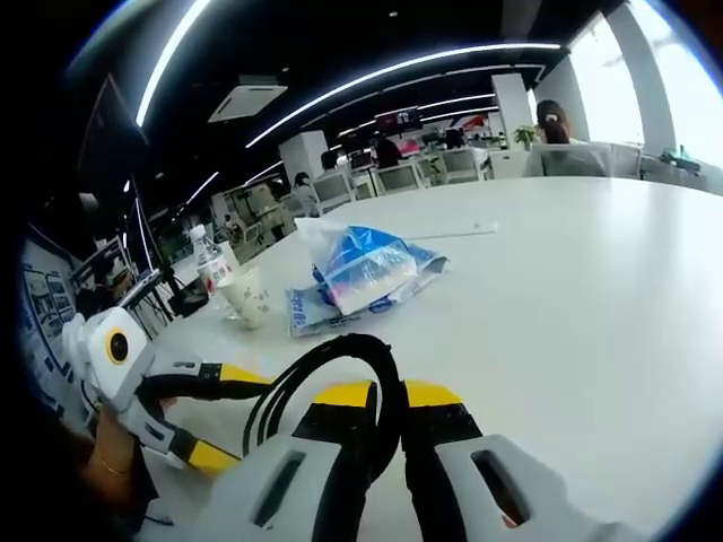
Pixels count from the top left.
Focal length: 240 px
camera to the spot at pixel (276,359) distance pls
Use feet. Format: JSON
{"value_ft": 0.8}
camera to the spot at pixel (215,417) distance pls
Use feet. Format: JSON
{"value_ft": 0.6}
camera to the spot at pixel (503,164) distance pls
Use feet. Format: JSON
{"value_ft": 8.7}
camera to the spot at pixel (260,289) distance pls
Use feet. Format: JSON
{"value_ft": 1.1}
camera to the spot at pixel (258,130) distance pls
Use feet. Format: JSON
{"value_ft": 12.4}
camera to the spot at pixel (202,200) distance pls
Use feet. Format: JSON
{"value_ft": 13.1}
Straight-line distance, the spot at pixel (276,359) to the spot at pixel (215,417), in feet? Format: JSON
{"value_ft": 0.4}
